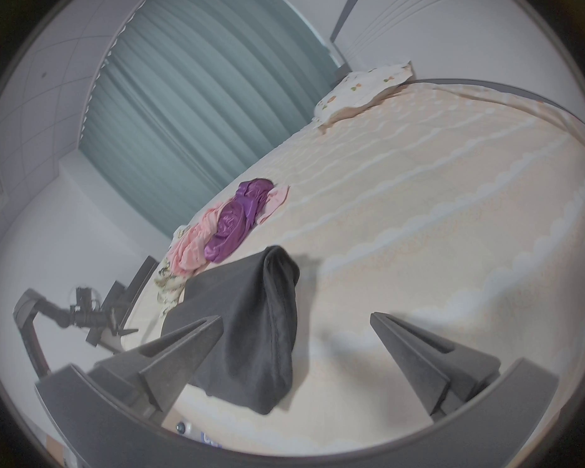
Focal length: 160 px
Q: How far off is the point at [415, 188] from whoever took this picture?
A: about 14.8cm
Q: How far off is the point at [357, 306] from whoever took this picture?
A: about 11.2cm
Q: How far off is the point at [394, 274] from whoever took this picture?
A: about 11.0cm
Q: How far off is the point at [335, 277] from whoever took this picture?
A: about 14.4cm
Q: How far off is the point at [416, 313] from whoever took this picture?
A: about 8.2cm
